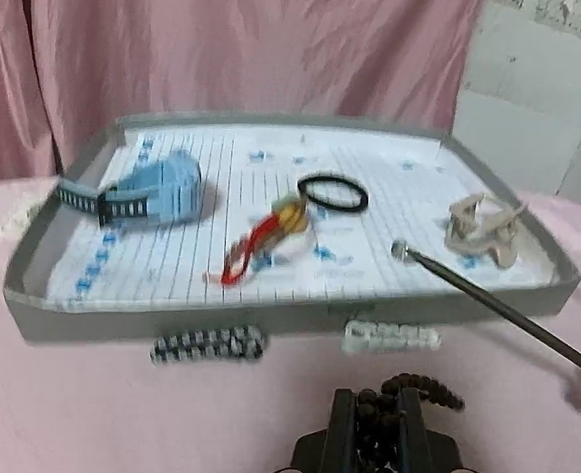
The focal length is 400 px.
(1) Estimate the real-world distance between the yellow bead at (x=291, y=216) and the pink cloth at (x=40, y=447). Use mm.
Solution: Approx. 204 mm
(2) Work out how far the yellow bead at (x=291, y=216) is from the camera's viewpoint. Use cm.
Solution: Approx. 27.1 cm
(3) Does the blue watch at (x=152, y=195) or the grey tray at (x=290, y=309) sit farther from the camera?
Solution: The blue watch
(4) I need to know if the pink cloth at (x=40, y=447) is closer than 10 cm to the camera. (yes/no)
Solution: No
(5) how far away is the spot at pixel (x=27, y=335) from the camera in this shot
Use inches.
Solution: Approx. 7.1 in
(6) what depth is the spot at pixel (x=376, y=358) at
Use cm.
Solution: Approx. 19.6 cm
